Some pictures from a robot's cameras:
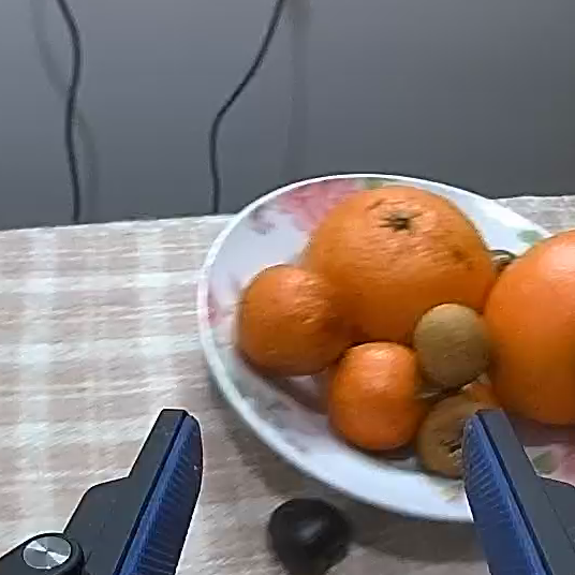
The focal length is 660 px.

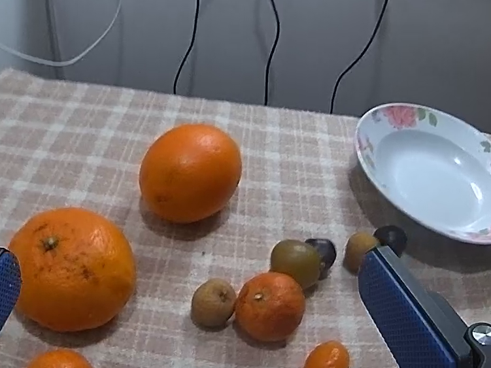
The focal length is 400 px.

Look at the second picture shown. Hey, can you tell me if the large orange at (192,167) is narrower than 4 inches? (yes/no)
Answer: Yes.
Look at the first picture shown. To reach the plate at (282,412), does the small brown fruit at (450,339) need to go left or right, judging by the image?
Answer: left
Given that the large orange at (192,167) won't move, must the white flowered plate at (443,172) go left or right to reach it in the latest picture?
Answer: left
